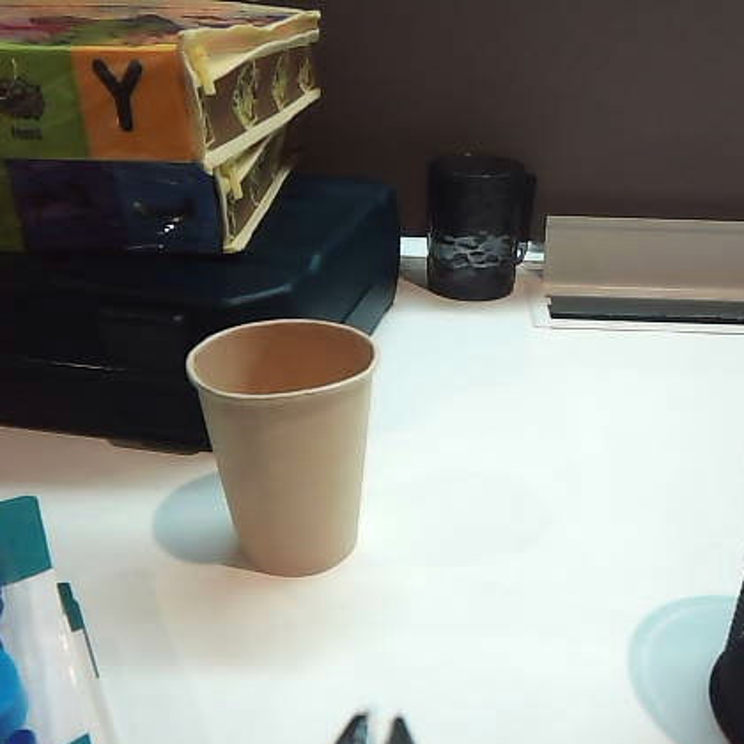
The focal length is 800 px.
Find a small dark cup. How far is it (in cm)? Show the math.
Location: (480, 195)
Endpoints: (479, 300), (482, 157)
Size in pixels = √((482 − 479)² + (300 − 157)²) = 143 px
Actual size ≈ 11.3 cm
Depth = focal length × actual size ÷ size in pixels = 800 × 11.3 ÷ 143 = 63.2 cm
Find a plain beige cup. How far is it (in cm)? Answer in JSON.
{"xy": [275, 429], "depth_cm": 30.3}
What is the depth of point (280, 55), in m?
0.506
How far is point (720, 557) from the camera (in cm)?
37.1
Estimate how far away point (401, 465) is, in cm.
43.0
